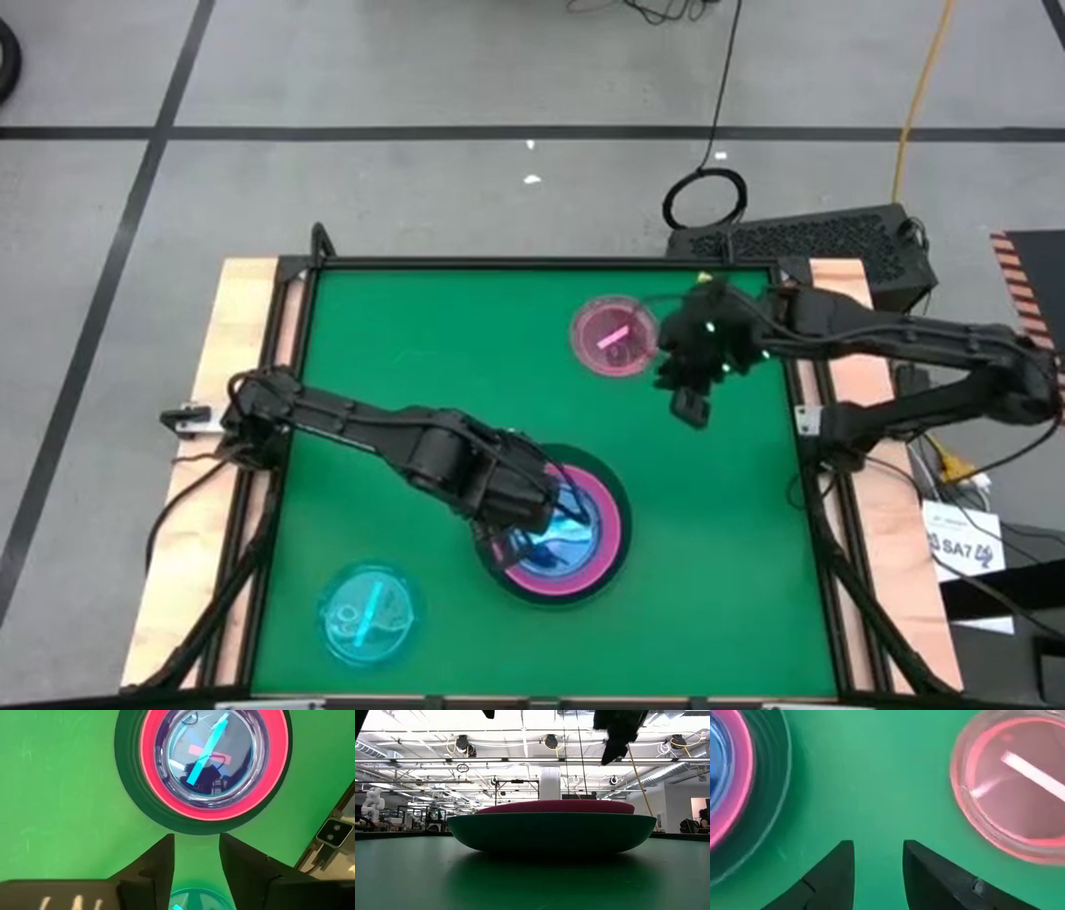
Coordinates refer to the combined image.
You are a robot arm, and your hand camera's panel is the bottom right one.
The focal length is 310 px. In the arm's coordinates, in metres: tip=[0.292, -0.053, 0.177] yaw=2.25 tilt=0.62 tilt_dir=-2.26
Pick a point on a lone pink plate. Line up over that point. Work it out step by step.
Lone pink plate: pixel (1046, 777)
Where the gripper would land: (887, 868)
Gap right in the image ≈ 0.144 m
Gap up in the image ≈ 0.079 m
Image right, in the arm's axes = (cos(yaw), sin(yaw)) = (cos(2.25), sin(2.25)) = (-0.628, 0.778)
Image up, in the arm's axes = (-sin(yaw), cos(yaw)) = (-0.778, -0.628)
Move = gap right × image right + gap up × image up = 0.144 × (-0.628, 0.778) + 0.079 × (-0.778, -0.628) = (-0.152, 0.062) m
New position = tip + move = (0.292, -0.053) + (-0.152, 0.062) = (0.140, 0.009) m
Distance to move = √((-0.152)² + 0.062²) = 0.164 m
Lined up before the move (within 0.02 m)? 0.164 ≥ 0.02, so no
